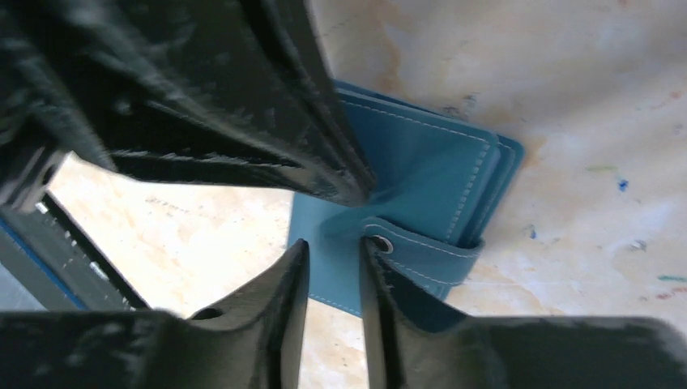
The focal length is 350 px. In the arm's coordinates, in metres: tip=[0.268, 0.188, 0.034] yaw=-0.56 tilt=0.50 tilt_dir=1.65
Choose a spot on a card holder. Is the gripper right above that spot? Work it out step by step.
Card holder: pixel (445, 164)
Going straight down, the gripper lands at: (336, 241)
Offset right in the picture ≈ 0.041 m
Offset up in the picture ≈ 0.041 m
Picture right, in the arm's axes = (cos(yaw), sin(yaw)) = (cos(-0.56), sin(-0.56)) = (0.847, -0.531)
Picture up, in the arm's axes = (-sin(yaw), cos(yaw)) = (0.531, 0.847)
Move = offset right · picture right + offset up · picture up = 0.041 · (0.847, -0.531) + 0.041 · (0.531, 0.847) = (0.056, 0.013) m
Target = tip + move = (0.268, 0.188) + (0.056, 0.013) = (0.324, 0.201) m
Length of the move = √(0.056² + 0.013²) = 0.057 m
Lined up (within 0.02 m)? 0.057 ≥ 0.02, so no
